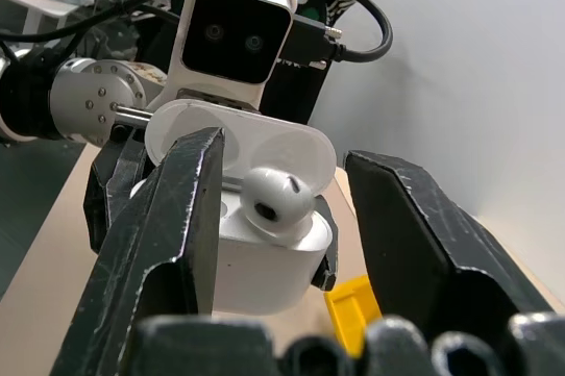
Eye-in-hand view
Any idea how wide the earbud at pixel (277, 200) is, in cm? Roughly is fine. Around 2 centimeters.
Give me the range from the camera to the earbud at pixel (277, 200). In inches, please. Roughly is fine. Around 4 inches.
